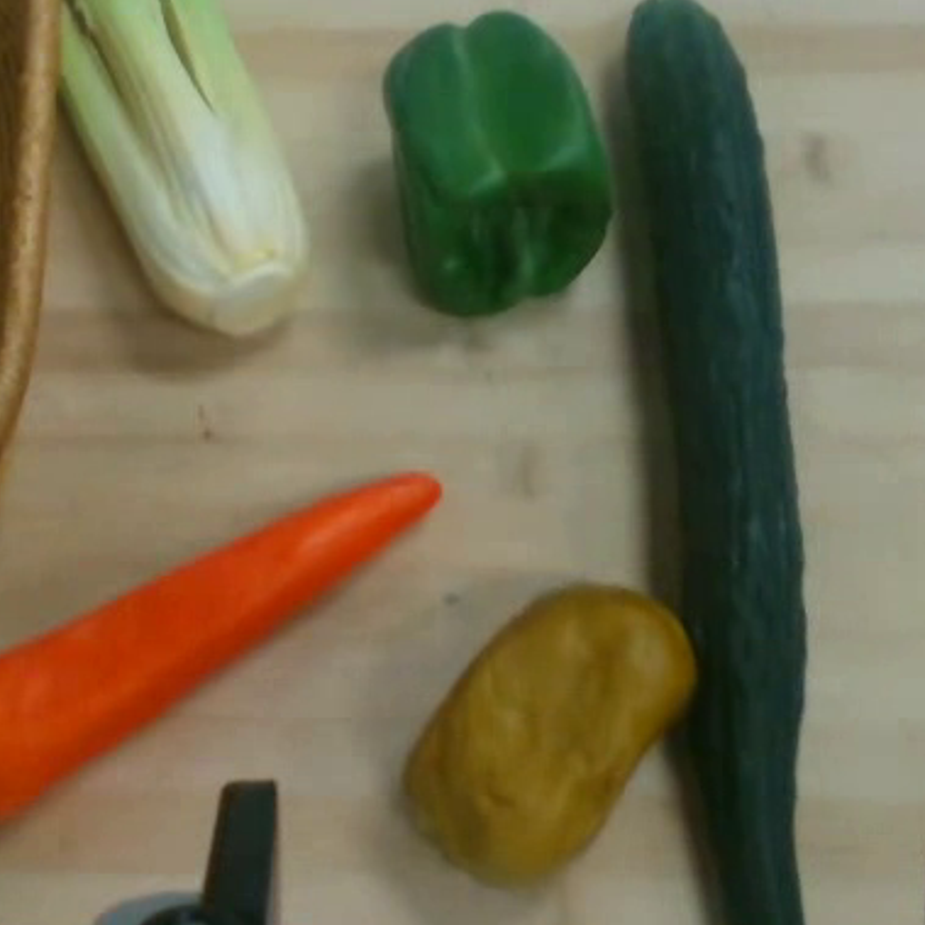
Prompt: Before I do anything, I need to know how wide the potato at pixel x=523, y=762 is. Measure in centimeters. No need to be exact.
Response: It measures about 5 cm.

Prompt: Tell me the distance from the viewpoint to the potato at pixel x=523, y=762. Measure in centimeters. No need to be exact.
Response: The camera is 38 cm from the potato at pixel x=523, y=762.

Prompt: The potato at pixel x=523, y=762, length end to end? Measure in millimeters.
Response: It measures roughly 89 mm.

